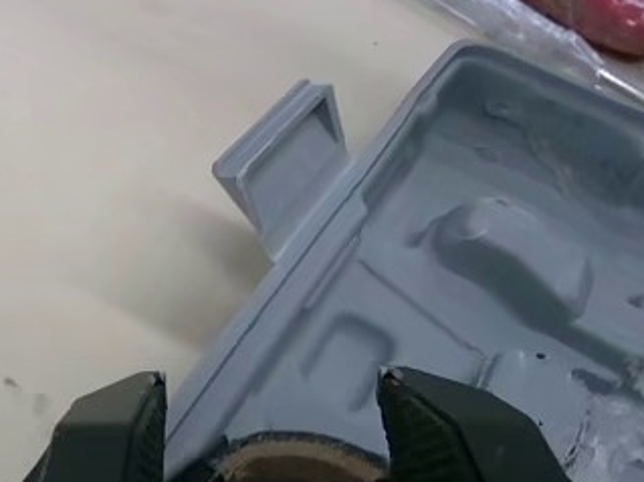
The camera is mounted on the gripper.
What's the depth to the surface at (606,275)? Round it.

Around 18 centimeters.

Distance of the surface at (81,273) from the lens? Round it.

Around 15 centimeters.

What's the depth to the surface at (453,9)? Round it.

Around 28 centimeters.

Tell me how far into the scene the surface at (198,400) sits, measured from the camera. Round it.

Around 12 centimeters.

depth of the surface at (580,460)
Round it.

Around 15 centimeters.

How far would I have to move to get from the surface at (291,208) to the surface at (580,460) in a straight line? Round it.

Around 7 centimeters.

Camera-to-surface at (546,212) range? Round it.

Around 20 centimeters.

